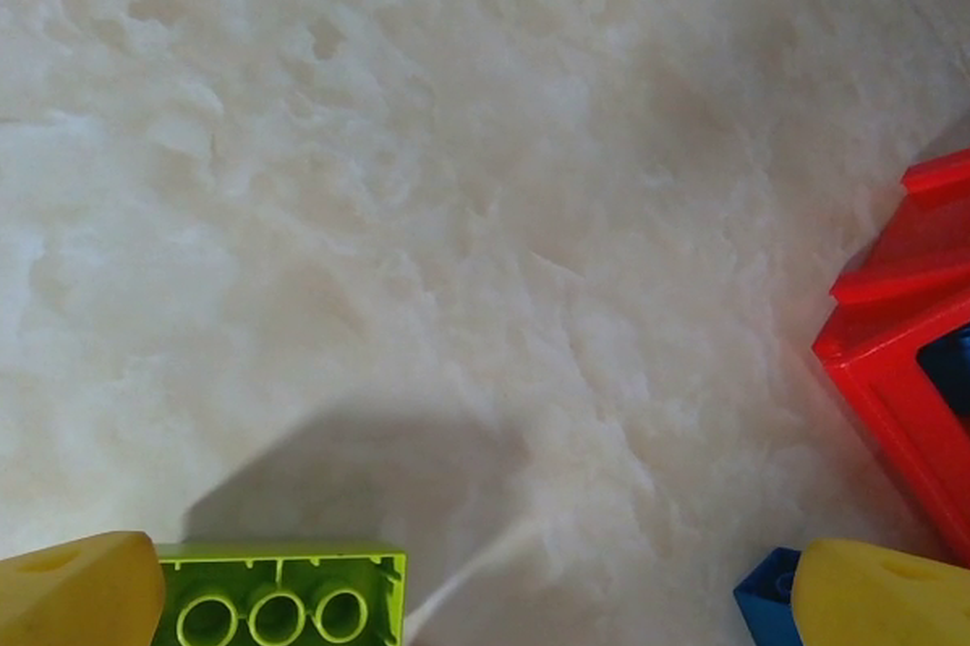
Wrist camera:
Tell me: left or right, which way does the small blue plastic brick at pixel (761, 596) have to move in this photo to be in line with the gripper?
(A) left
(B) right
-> (A)
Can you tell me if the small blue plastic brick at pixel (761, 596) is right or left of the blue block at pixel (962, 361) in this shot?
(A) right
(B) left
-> (B)
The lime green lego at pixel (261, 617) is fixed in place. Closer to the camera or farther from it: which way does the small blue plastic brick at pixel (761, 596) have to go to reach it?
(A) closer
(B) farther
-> (A)
